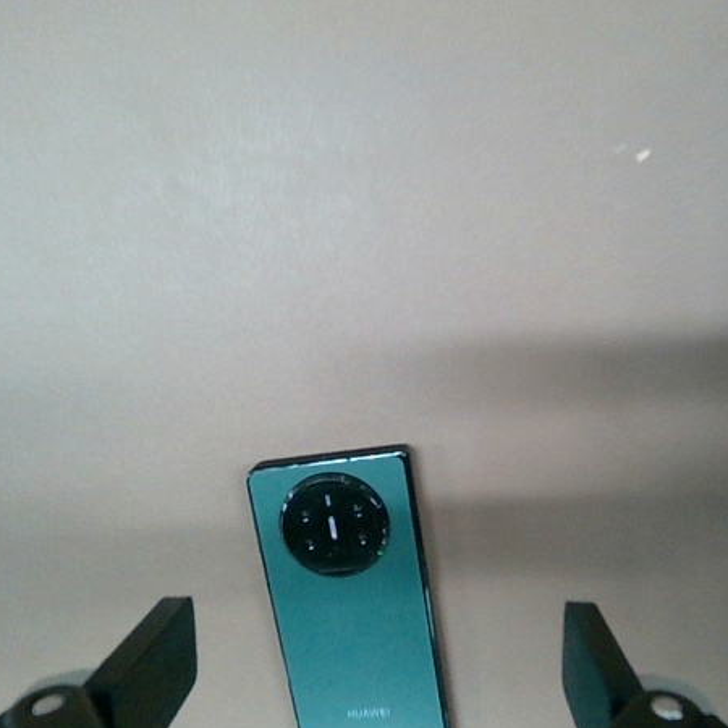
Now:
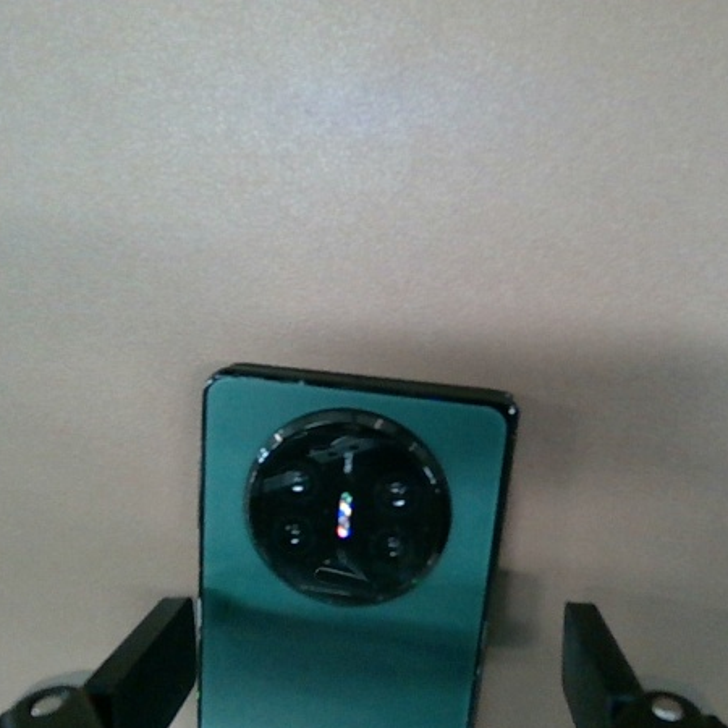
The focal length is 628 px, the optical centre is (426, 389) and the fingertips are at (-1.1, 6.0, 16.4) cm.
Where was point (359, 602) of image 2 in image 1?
[352, 573]
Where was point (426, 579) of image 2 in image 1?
[384, 553]
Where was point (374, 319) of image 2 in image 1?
[324, 418]
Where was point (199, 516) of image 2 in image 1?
[258, 547]
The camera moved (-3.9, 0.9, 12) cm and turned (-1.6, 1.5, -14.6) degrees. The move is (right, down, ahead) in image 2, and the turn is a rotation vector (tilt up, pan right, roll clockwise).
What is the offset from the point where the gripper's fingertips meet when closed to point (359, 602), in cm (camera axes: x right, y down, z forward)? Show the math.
Same point in image 1: (352, 573)
Lens distortion: small
With the camera's turn undone = (352, 573) rotated by (1.6, -1.5, 14.6) degrees = (294, 529)
Shift in y = 529 − 602 = -73 px
Pixels from centre = 529 − 389 = 140 px
Depth = (focal length × move down − pixels from centre × move ahead) / shift = (628 × 0.9 − 140 × 12) / (-73) = (565.2 − 1680) / (-73) = -1114.8 / (-73) = 15.3 cm
Right of the camera = (x − centre x) × depth / focal length = (359 − 426) × 15.3 / 628 = -1.6 cm
Down from the camera = (y − centre y) × depth / focal length = (602 − 389) × 15.3 / 628 = 5.2 cm
Offset = (right, down, depth) − fingertips = (-1.6, 5.2, 15.3) − (-1.1, 6.0, 16.4) = (-0.5, -0.8, -1.1) cm
Between the fingers? yes
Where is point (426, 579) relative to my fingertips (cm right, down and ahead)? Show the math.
Same point in image 1: (384, 553)
Lens distortion: small
With the camera's turn undone = (384, 553) rotated by (1.6, -1.5, 14.6) degrees = (330, 517)
Shift in x = 330 − 426 = -96 px
Pixels from centre = 330 − 426 = -96 px
Depth = (focal length × move right − pixels from centre × move ahead) / shift = (628 × (-3.9) − (-96) × 12) / (-96) = (-2449.2 − (-1152)) / (-96) = -1297.2 / (-96) = 13.5 cm
Right of the camera = (x − centre x) × depth / focal length = (426 − 426) × 13.5 / 628 = 0.0 cm
Down from the camera = (y − centre y) × depth / focal length = (579 − 389) × 13.5 / 628 = 4.1 cm
Offset = (right, down, depth) − fingertips = (0.0, 4.1, 13.5) − (-1.1, 6.0, 16.4) = (1.1, -1.9, -2.9) cm
Between the fingers? no
